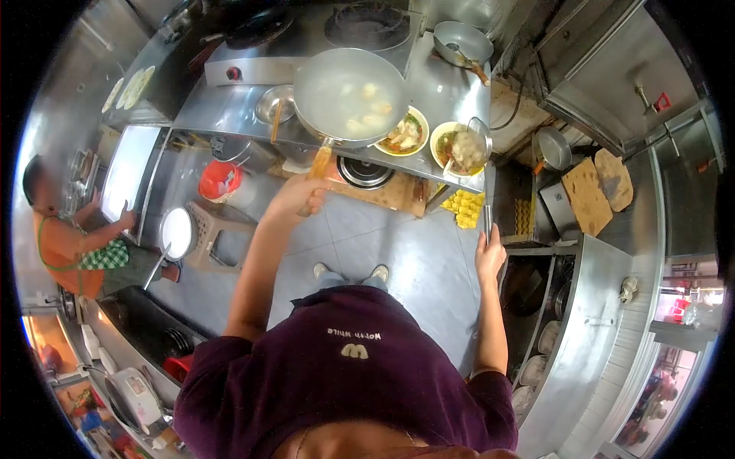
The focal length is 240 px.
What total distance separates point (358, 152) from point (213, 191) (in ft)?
3.60

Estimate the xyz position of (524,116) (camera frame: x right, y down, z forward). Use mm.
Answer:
(766, -565, 912)

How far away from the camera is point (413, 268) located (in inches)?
55.59

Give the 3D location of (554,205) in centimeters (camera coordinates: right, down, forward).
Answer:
(82.3, -10.1, 83.3)

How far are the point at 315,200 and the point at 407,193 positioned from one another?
0.89m

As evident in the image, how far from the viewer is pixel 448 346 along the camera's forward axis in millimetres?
1326

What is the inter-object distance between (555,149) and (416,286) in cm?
114.7

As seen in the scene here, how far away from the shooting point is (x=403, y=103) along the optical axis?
1.563 feet

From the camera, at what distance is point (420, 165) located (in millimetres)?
684

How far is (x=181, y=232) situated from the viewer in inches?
33.56

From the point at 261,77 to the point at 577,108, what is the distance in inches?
42.82

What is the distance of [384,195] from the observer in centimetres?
117.6

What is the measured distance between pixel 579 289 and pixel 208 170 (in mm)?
1935

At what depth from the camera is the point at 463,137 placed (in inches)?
24.44

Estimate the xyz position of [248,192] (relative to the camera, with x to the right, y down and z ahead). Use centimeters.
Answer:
(-80.4, -22.6, 135.0)

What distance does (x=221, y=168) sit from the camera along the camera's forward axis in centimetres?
127.8

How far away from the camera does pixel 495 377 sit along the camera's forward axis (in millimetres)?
273
